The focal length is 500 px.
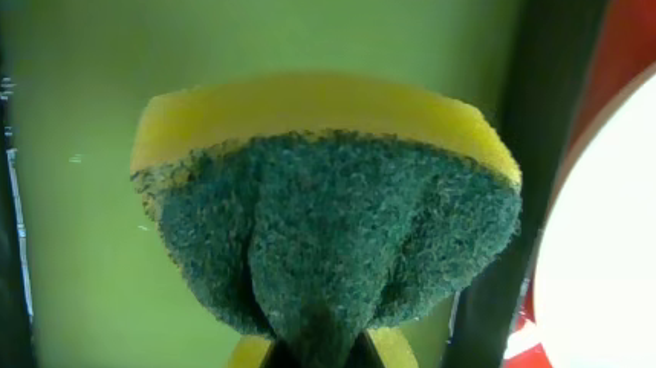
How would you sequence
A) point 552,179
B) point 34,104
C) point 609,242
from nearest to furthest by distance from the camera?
point 552,179 < point 34,104 < point 609,242

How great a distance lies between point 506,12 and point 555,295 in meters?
0.12

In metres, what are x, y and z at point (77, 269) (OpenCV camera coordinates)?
(-0.098, 0.034, 0.195)

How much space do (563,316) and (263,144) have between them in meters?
0.19

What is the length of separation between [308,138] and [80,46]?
135mm

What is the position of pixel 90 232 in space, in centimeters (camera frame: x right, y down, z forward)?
(-9.0, 1.9, 19.0)

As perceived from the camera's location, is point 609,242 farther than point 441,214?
Yes

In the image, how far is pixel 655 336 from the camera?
0.22 m

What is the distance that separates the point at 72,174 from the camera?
0.18 m

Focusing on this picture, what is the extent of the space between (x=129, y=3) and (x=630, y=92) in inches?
6.85

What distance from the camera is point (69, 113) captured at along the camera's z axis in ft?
0.56

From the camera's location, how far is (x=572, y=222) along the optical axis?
194mm

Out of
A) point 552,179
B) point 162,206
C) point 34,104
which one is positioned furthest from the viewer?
point 34,104

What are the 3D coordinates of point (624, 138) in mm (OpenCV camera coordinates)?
(109, -17, 181)

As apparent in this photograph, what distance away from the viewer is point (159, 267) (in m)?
0.20

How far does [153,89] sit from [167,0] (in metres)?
0.03

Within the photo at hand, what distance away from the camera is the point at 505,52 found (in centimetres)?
16.6

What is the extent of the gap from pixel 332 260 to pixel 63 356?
18.9cm

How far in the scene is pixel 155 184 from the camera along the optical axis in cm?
6.9

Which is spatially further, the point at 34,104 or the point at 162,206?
the point at 34,104

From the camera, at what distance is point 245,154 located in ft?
0.21

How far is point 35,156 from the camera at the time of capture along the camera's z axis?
0.582 ft

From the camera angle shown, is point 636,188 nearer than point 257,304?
No
